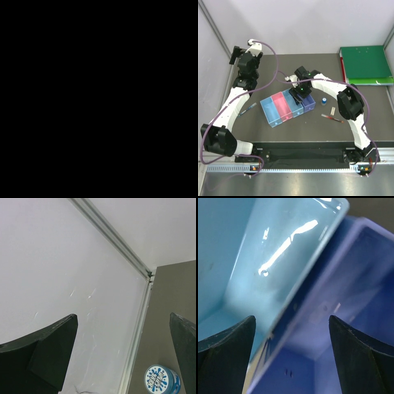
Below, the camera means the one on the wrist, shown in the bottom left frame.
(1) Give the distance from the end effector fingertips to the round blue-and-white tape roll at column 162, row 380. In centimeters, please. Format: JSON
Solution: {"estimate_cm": 28.3}
